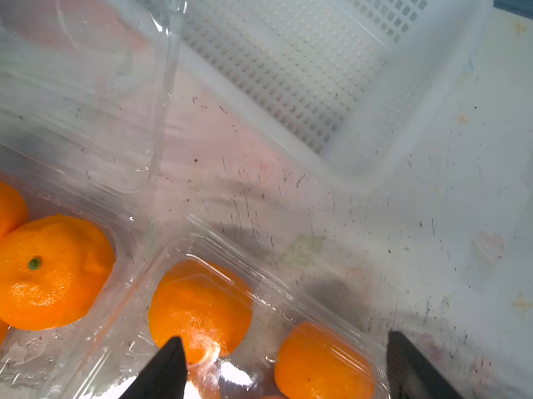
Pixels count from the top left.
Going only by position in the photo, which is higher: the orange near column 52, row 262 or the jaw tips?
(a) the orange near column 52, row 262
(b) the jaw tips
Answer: a
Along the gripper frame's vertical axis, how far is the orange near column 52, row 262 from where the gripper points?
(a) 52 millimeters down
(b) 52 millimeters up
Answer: a
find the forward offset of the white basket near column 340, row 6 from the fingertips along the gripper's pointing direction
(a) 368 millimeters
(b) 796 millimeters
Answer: a
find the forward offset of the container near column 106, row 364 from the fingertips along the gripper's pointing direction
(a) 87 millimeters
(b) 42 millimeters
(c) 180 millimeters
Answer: a
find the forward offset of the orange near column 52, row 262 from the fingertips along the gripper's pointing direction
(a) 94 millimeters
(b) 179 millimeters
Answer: a
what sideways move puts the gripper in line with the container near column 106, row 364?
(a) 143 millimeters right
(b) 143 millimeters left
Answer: b
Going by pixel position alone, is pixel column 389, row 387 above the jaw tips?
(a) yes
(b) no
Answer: b
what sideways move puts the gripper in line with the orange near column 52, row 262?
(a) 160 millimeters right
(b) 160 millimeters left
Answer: b
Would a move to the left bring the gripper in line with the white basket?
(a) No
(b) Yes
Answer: a
